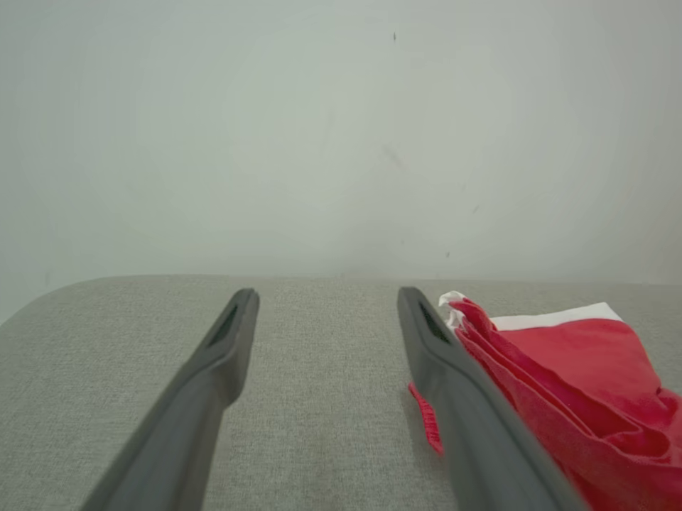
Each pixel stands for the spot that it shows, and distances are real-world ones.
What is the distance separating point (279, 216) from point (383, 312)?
1.119ft

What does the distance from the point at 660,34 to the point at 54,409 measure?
844 mm

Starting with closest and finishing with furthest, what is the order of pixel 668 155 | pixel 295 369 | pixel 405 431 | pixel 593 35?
pixel 405 431 < pixel 295 369 < pixel 593 35 < pixel 668 155

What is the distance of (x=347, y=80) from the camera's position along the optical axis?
0.519 meters

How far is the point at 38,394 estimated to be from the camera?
0.223 meters

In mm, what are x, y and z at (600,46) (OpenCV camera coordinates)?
(378, -305, 524)

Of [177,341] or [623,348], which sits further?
[177,341]

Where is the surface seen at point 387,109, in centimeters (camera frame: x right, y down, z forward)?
(7.0, -22.1, 54.2)

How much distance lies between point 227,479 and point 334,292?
209mm

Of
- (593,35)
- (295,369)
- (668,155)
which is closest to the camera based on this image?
(295,369)

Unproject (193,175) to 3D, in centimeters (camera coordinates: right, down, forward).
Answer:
(-24.2, -13.1, 56.2)

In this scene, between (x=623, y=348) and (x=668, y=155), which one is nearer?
(x=623, y=348)

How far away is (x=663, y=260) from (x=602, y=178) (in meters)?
0.264

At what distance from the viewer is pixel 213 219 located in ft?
1.965

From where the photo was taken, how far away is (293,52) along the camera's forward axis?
0.497m

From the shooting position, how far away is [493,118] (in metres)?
0.561

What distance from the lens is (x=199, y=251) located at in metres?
0.626

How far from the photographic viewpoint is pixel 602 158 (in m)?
0.605

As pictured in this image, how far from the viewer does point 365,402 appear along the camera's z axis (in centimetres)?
22.7

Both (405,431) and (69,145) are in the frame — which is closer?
(405,431)

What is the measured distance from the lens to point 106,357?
0.257 meters

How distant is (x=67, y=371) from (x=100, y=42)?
18.43 inches

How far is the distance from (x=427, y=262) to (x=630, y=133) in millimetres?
385
